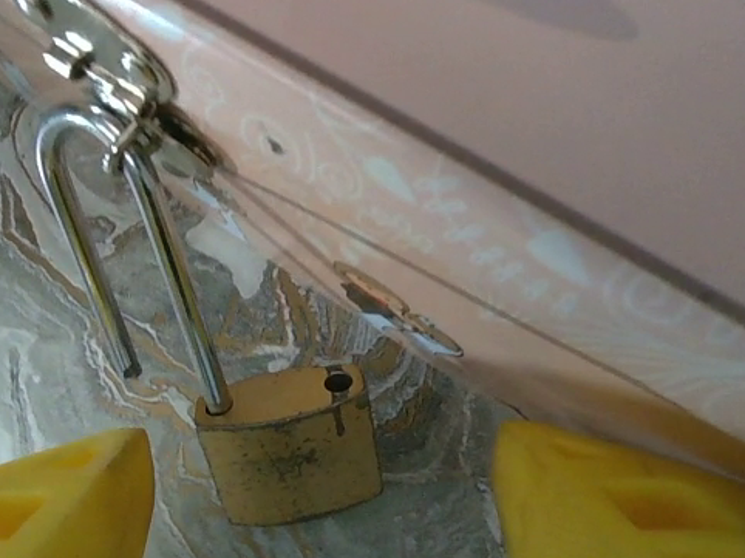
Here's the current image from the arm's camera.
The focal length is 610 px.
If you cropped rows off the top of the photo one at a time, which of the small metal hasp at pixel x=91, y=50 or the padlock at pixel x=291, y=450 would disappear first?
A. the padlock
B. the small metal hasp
B
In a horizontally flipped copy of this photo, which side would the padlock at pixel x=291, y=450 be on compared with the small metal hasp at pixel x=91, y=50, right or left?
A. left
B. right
A
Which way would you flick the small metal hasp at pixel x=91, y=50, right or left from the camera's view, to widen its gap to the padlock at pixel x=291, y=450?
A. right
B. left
B
